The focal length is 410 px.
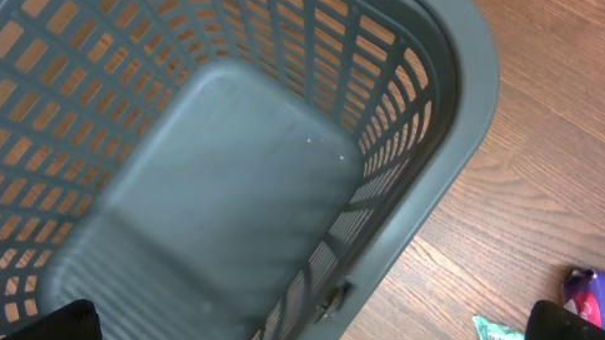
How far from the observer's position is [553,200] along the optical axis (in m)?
0.456

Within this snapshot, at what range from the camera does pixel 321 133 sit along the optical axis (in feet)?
1.558

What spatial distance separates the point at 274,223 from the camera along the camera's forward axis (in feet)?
1.533

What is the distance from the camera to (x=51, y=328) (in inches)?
3.05

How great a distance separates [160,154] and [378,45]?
320 millimetres

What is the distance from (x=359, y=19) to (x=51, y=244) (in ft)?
1.371

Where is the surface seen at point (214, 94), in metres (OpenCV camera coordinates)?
(-0.106, -0.091, 0.491)

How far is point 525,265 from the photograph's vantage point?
446 mm

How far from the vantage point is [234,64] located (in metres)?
0.485

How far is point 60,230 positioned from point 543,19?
62.3 cm

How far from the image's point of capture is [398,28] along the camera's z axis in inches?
9.11

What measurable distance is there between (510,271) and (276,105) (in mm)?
326

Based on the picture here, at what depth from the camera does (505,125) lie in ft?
1.558

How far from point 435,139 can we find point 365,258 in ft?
0.228

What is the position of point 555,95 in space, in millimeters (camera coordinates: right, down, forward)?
(299, -88, 476)

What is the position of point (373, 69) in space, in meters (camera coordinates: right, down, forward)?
(0.057, -0.081, 0.329)

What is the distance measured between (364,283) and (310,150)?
301 mm

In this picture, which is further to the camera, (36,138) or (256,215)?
(256,215)

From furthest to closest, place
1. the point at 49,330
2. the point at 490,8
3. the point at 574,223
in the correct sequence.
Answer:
the point at 490,8
the point at 574,223
the point at 49,330

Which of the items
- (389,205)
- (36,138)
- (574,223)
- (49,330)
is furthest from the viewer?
(574,223)

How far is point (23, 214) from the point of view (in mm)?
396

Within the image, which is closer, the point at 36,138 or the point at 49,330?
the point at 49,330
